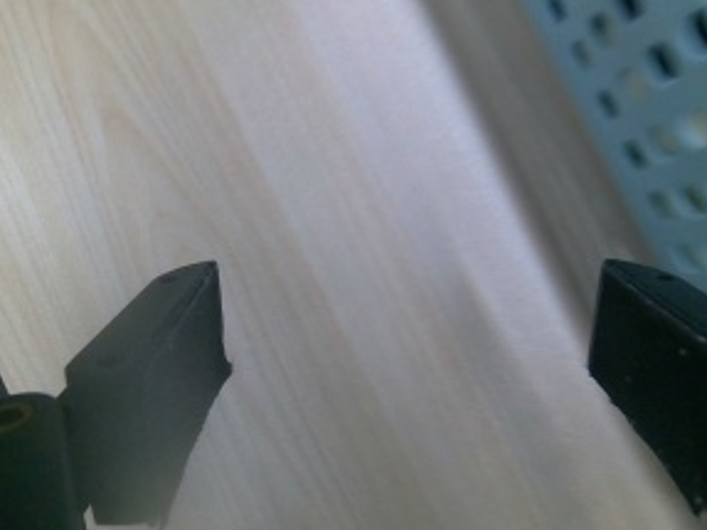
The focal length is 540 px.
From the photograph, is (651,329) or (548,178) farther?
(548,178)

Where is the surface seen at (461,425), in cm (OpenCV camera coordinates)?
(3.3, 4.9, 16.5)

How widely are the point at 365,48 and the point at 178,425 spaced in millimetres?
132

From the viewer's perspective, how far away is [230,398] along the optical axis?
0.172 meters

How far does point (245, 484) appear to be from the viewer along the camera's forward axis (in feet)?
0.561

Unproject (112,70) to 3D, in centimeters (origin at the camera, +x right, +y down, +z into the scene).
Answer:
(-7.9, -6.4, 17.6)

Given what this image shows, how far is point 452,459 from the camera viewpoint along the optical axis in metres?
0.165

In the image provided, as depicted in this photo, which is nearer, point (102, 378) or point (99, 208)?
point (102, 378)

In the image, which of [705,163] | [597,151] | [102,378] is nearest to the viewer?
[102,378]

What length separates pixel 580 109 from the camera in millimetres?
159

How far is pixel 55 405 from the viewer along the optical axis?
0.217 ft

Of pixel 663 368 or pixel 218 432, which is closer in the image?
pixel 663 368

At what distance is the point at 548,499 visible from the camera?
0.162 m

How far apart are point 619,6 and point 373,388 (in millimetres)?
120

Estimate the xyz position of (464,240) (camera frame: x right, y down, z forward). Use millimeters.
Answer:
(34, -8, 165)

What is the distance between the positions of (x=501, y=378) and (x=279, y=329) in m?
0.070

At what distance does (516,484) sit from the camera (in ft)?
0.535

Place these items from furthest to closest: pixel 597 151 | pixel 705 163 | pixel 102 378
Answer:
pixel 597 151 > pixel 705 163 > pixel 102 378

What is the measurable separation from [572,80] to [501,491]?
0.125 m

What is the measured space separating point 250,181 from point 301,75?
38 millimetres

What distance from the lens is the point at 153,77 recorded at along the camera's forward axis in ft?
0.572

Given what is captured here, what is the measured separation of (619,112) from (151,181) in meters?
0.140

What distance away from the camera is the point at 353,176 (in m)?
0.169
